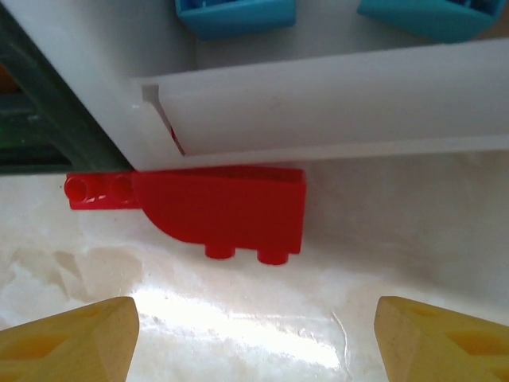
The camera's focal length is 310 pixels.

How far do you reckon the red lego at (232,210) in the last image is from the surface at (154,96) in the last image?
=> About 0.034 m.
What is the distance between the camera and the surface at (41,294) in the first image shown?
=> About 0.134 m.
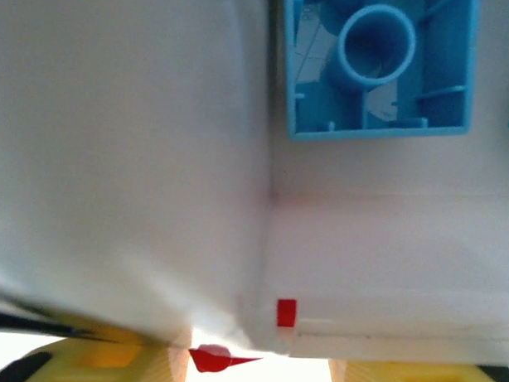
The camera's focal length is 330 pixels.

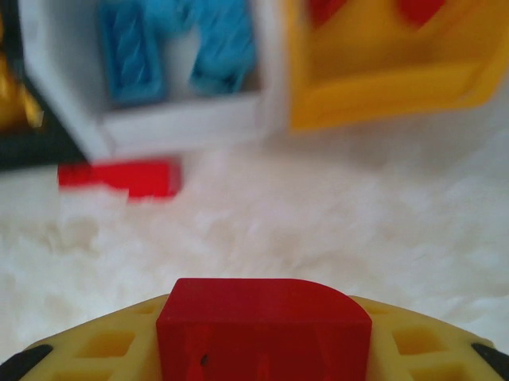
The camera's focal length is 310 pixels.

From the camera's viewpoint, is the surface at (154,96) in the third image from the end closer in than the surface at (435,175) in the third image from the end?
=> Yes.
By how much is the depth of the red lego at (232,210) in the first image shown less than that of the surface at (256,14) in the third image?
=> 0.059 m.
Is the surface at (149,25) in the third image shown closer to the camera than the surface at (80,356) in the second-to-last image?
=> No.
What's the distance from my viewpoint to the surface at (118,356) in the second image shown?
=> About 0.069 m.
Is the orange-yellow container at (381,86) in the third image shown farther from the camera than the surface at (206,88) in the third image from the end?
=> Yes.
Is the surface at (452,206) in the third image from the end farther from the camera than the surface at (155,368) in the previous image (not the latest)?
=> Yes.
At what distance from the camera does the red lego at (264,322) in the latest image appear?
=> About 0.068 m.
